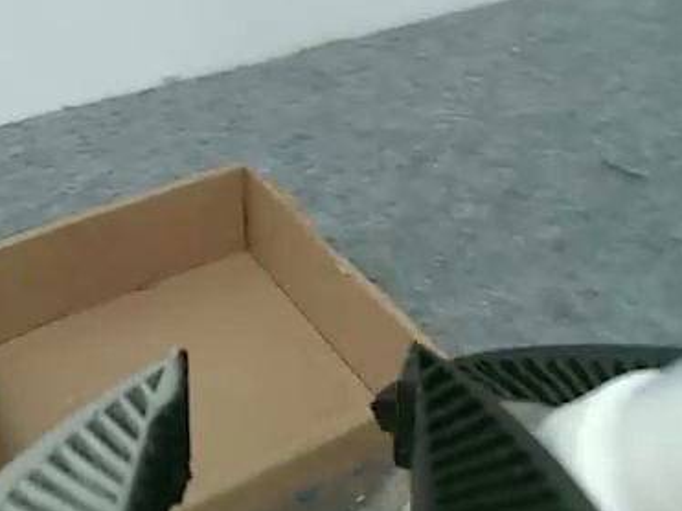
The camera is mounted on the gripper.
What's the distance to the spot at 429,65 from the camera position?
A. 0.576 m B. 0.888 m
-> A
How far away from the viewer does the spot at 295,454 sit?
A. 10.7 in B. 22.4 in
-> A
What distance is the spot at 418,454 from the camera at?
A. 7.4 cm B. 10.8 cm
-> B
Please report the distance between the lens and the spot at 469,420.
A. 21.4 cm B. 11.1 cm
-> B
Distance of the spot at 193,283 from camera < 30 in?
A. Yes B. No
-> A
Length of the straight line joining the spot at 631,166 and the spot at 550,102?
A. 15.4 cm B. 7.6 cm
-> B
